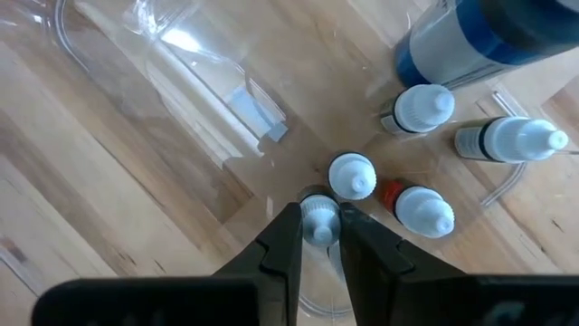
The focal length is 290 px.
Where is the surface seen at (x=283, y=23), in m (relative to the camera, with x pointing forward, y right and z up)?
(0.146, -0.005, 0.070)

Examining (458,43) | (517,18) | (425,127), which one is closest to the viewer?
(517,18)

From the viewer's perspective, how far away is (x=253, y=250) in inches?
2.72

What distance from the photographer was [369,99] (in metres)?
0.147

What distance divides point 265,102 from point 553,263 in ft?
0.553

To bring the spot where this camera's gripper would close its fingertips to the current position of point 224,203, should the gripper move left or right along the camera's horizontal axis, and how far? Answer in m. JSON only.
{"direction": "left", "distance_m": 0.047}

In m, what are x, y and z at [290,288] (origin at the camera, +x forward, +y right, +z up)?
(0.069, -0.001, -0.030)

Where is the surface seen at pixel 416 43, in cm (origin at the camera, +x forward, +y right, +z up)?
(11.7, 4.9, 4.8)

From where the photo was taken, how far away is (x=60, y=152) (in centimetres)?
15.7

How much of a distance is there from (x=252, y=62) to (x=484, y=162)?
0.128m

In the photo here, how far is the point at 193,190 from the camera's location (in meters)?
0.155

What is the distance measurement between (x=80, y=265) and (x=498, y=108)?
237mm

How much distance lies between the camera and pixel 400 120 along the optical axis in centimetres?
11.8

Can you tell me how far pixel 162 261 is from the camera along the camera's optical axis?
159 millimetres

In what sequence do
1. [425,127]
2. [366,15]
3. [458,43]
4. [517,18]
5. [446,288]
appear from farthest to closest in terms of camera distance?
[366,15], [425,127], [458,43], [517,18], [446,288]

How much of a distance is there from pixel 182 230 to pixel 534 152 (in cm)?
15.9

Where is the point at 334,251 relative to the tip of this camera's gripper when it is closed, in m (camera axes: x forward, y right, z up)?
(0.042, 0.010, -0.027)

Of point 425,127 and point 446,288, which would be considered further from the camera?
point 425,127

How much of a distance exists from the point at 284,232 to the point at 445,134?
10.9cm

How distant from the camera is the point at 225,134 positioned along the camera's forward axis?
0.498 feet

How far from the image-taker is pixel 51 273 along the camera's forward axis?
16.2 centimetres

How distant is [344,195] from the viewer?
11.6cm

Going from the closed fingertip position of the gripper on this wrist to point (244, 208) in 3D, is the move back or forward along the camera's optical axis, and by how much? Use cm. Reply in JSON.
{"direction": "forward", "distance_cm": 4.5}

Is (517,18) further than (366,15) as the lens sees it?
No

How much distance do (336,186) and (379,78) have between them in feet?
0.211

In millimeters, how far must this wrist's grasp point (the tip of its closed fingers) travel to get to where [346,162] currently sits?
22

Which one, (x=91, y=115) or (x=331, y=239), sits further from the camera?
(x=91, y=115)
